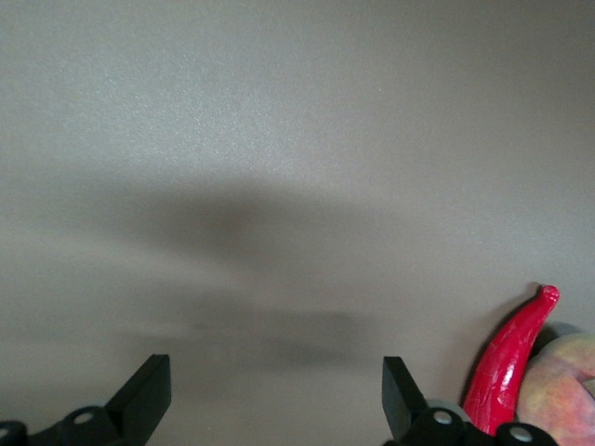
Q1. If I drew a straight line from the chili at x=509, y=359 to the spot at pixel x=134, y=301, how long would it be in meters? No need to be exact. Just the number.
A1. 0.22

Q2. Ranking the chili at x=509, y=359 and the spot at pixel x=134, y=301 by distance from the camera, which comes out farther?
A2. chili at x=509, y=359

Q3. What's the distance from my viewpoint to the spot at pixel x=449, y=85 in meters? No need to be exact. Just the number.
A3. 0.20

Q4. Is the spot at pixel x=420, y=282 out past 0.4 m from the camera? (Y/N)
A4. N

Q5. Could you figure out which of the spot at pixel x=304, y=76 and the spot at pixel x=527, y=132 is farther away?
A5. spot at pixel x=527, y=132

Q6. what is distance of the spot at pixel x=165, y=243 to the camera
Answer in meters. No need to be exact. Just the number.
A6. 0.18

Q7. What's the camera's distance to the spot at pixel x=164, y=218 in meters? No need to be exact. Just the number.
A7. 0.18

